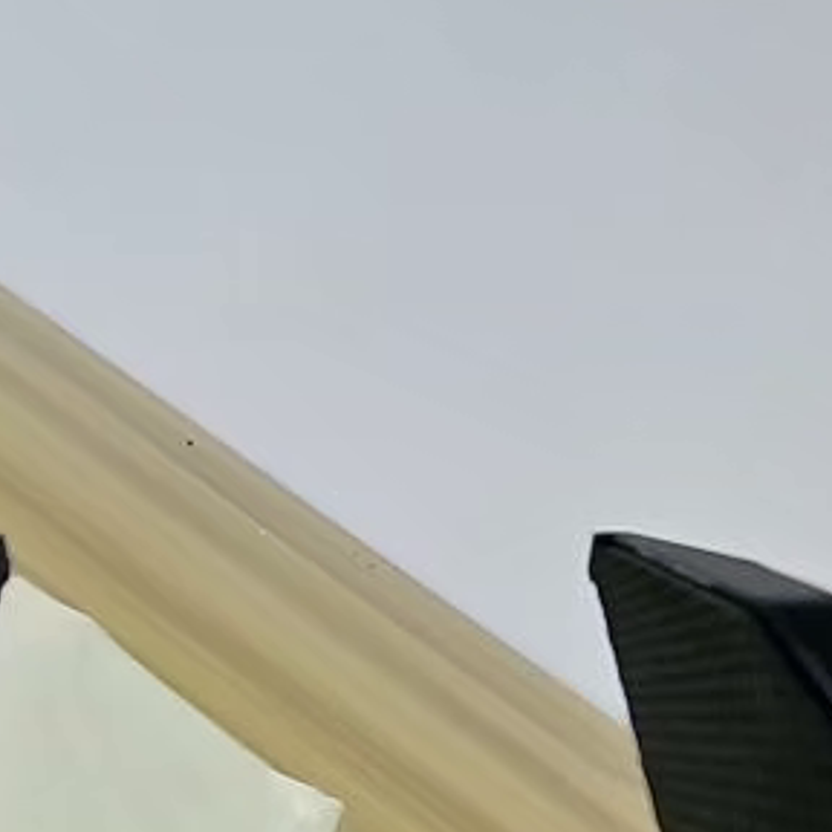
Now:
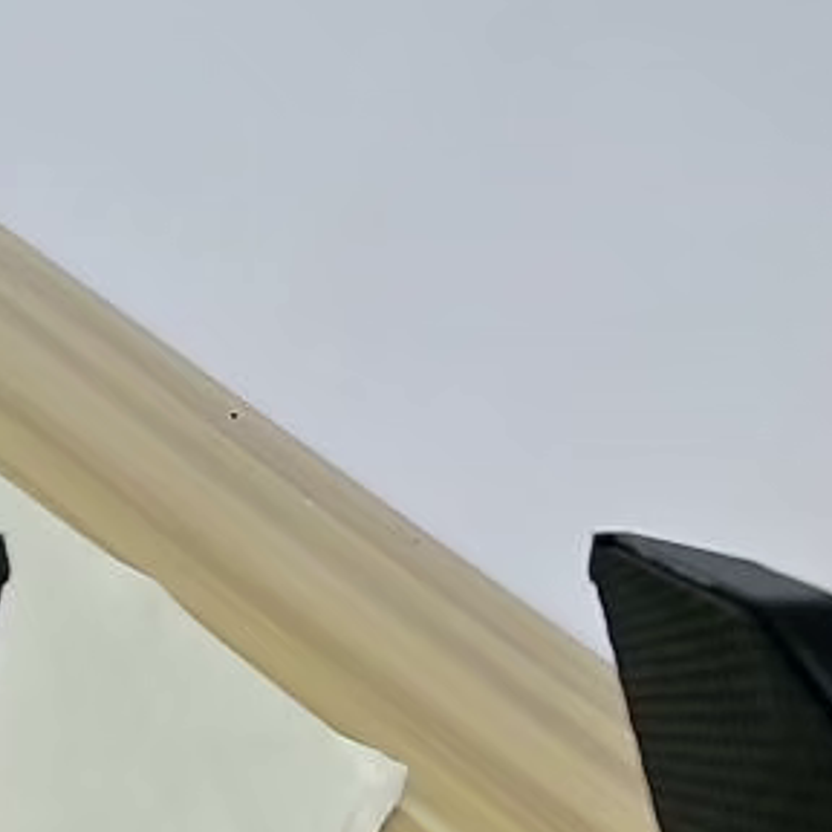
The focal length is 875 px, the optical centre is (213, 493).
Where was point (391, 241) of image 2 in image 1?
[338, 271]
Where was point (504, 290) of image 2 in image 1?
[448, 320]
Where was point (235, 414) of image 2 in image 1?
[187, 442]
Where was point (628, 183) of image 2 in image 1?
[565, 217]
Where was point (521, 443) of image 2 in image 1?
[467, 470]
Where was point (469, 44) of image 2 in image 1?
[410, 80]
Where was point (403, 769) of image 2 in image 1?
[338, 806]
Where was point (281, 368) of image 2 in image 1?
[232, 396]
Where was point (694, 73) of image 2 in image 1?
[627, 110]
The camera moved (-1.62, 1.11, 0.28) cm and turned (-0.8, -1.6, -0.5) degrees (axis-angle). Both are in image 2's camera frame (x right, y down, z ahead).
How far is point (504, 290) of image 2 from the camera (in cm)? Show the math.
Same point in image 1: (448, 320)
Lens distortion: small
With the camera's turn undone = (448, 320) rotated by (0.8, 1.6, 0.5) degrees = (477, 308)
Disparity in x = 477 − 504 = -27 px
Pixels from centre = 477 − 213 = 264 px
Depth = (focal length × move right − pixels from centre × move ahead) ÷ disparity = (875 × (-1.62) − 264 × 0.28) ÷ (-27) = (-1417.5 − 73.92) ÷ (-27) = -1491.42 ÷ (-27) = 55.2 cm
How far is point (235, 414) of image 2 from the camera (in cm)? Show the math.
Same point in image 1: (187, 442)
Lens distortion: small
With the camera's turn undone = (187, 442) rotated by (0.8, 1.6, 0.5) degrees = (212, 430)
Disparity in x = 212 − 235 = -23 px
Pixels from centre = 212 − 213 = -1 px
Depth = (focal length × move right − pixels from centre × move ahead) ÷ disparity = (875 × (-1.62) − (-1) × 0.28) ÷ (-23) = (-1417.5 − (-0.28)) ÷ (-23) = -1417.22 ÷ (-23) = 61.6 cm
